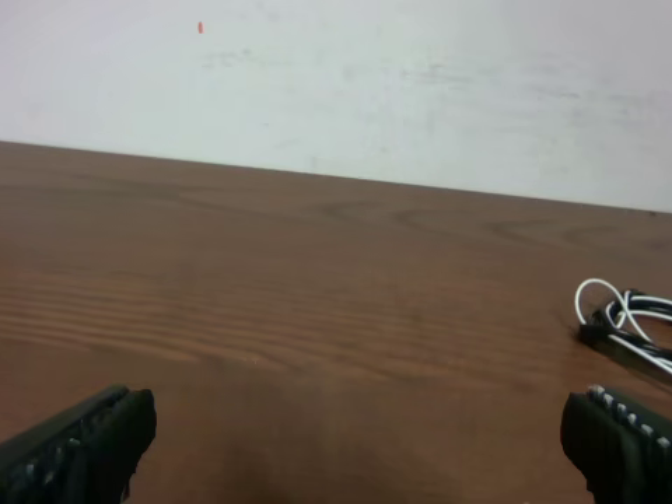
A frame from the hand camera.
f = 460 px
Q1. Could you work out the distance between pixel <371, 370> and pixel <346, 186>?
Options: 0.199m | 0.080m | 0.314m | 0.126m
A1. 0.314m

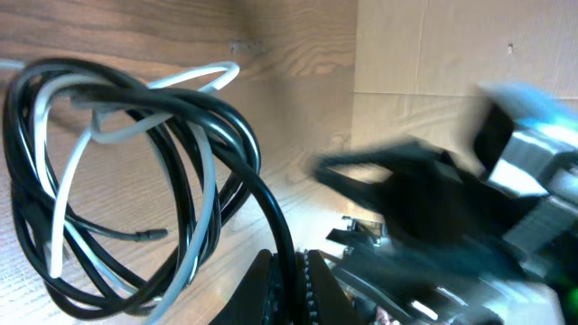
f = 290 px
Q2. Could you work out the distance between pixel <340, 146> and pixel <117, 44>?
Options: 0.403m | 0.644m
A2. 0.644m

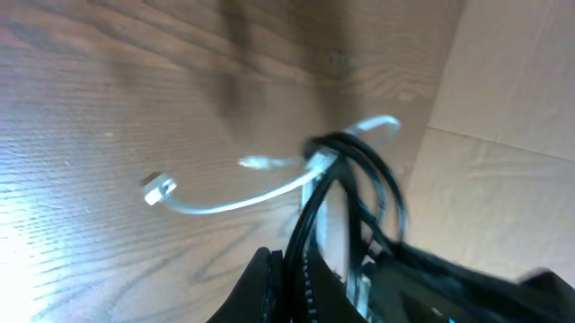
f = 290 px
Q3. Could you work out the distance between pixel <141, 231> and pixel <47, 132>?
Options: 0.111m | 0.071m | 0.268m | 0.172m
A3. 0.111m

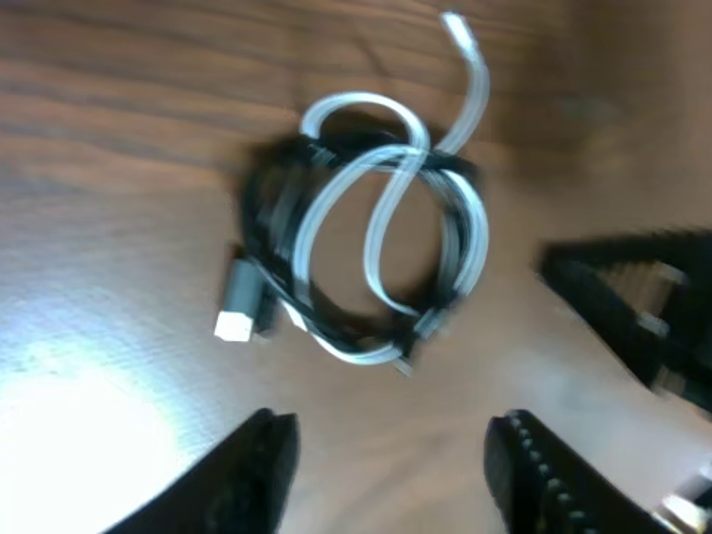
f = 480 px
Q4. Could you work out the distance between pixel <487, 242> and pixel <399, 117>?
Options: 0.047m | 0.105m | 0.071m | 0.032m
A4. 0.105m

